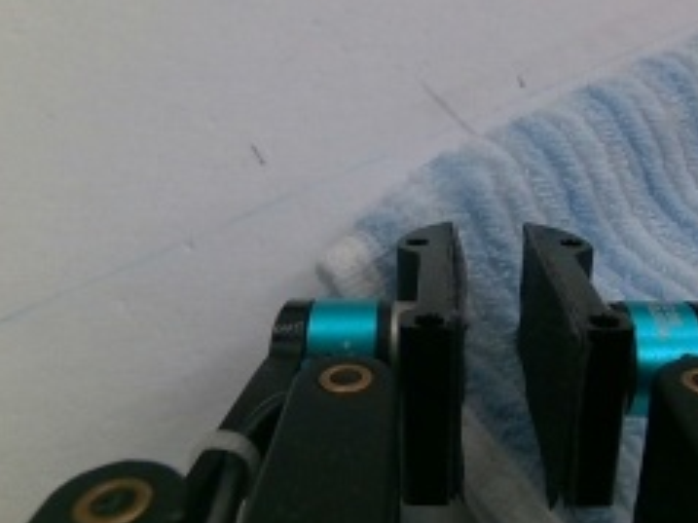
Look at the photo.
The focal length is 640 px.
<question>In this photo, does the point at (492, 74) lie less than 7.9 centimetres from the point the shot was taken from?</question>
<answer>No</answer>
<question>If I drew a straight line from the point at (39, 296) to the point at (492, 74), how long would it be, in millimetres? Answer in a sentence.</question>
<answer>A straight line from the point at (39, 296) to the point at (492, 74) would be 107 millimetres long.</answer>
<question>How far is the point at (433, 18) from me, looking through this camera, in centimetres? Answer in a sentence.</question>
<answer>The estimated depth of the point at (433, 18) from the camera is 15.9 centimetres.</answer>
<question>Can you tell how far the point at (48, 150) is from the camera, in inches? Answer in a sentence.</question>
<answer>The range from the camera to the point at (48, 150) is 5.1 inches.</answer>
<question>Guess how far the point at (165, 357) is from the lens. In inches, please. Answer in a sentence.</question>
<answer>Seen from the camera, the point at (165, 357) lies at a depth of 4.3 inches.</answer>
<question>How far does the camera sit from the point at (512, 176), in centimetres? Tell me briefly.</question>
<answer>The depth of the point at (512, 176) is 11.0 centimetres.</answer>
